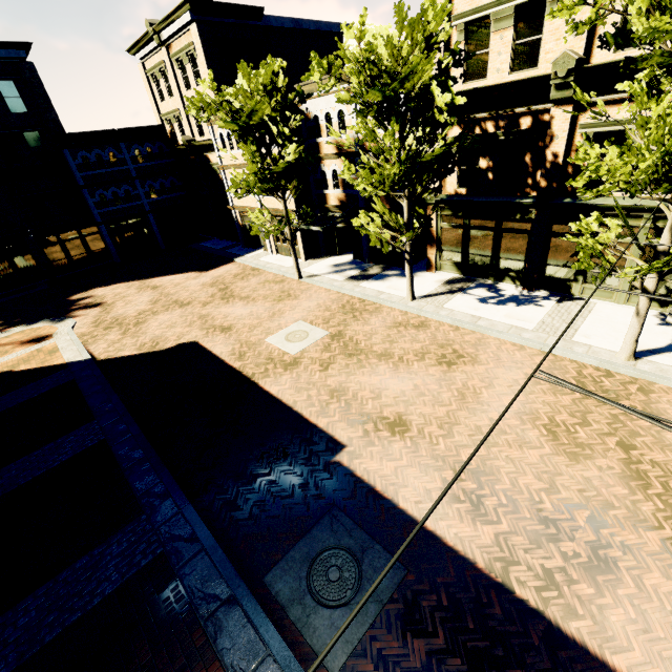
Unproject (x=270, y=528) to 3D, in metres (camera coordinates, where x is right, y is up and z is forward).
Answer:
(-1.47, -4.33, 7.54)

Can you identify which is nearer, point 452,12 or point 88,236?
point 452,12

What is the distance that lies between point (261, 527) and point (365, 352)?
7121mm

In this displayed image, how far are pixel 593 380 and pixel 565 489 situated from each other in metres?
4.36

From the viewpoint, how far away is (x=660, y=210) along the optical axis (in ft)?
36.4

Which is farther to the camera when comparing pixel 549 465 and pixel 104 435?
pixel 104 435

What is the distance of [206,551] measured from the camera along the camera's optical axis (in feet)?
23.4

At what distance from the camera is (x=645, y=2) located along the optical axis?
6277 mm

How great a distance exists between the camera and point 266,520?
7723 mm

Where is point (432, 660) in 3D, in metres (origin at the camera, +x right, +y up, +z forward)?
(1.54, -5.19, 5.37)

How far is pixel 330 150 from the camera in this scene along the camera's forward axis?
19.2 metres

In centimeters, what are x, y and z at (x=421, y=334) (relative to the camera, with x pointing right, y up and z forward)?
(345, 6, 1355)

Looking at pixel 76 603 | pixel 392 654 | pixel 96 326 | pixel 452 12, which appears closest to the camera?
pixel 392 654

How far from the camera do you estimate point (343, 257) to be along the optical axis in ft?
73.9

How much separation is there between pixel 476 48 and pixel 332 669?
61.9ft

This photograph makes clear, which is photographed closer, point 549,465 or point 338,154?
point 549,465

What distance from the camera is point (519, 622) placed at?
564cm

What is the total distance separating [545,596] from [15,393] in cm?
1828

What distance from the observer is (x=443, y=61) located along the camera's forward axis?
40.3 ft

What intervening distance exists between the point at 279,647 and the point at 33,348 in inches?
732

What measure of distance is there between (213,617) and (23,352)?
17.3 metres

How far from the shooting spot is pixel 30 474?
9656mm

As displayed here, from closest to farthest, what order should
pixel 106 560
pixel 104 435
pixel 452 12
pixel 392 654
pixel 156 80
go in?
pixel 392 654 → pixel 106 560 → pixel 104 435 → pixel 452 12 → pixel 156 80
